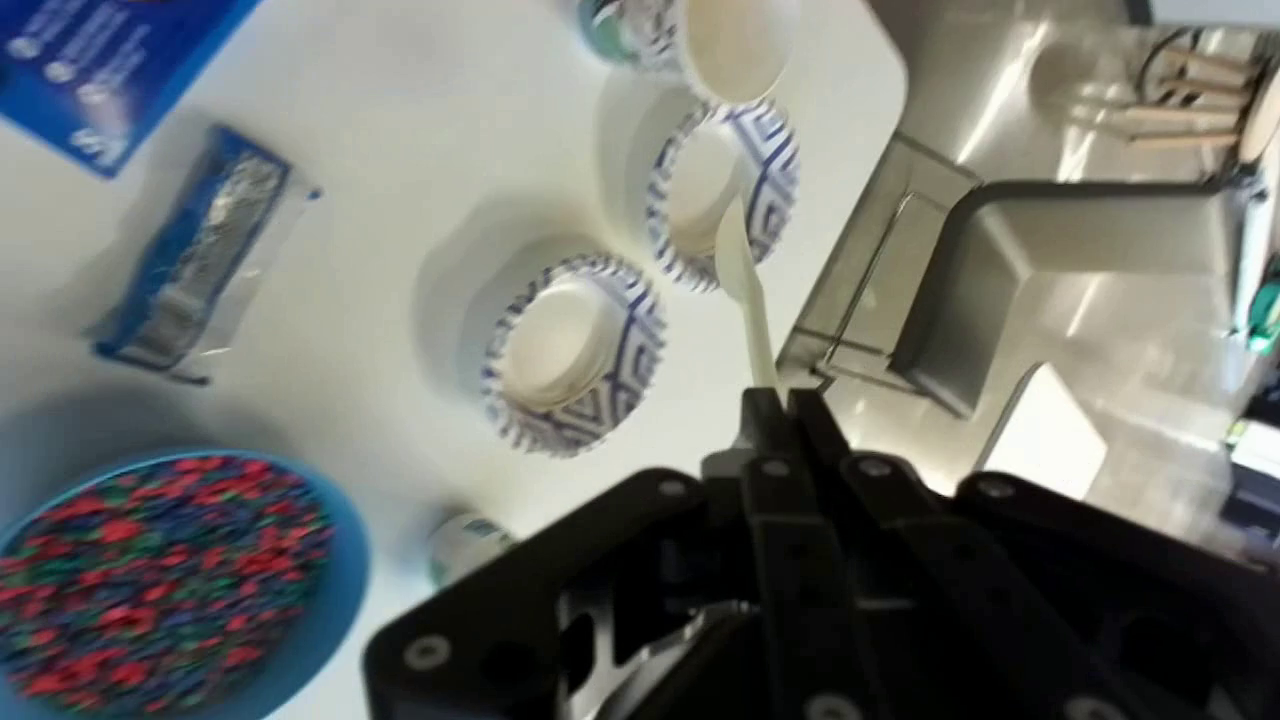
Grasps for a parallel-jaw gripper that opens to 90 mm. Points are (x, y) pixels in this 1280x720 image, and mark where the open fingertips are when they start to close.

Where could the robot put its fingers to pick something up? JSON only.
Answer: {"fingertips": [[89, 276], [272, 308]]}

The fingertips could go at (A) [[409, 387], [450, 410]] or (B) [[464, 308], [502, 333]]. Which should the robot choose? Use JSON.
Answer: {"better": "B", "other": "misses"}

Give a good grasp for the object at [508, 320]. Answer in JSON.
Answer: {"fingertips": [[476, 453], [532, 377]]}

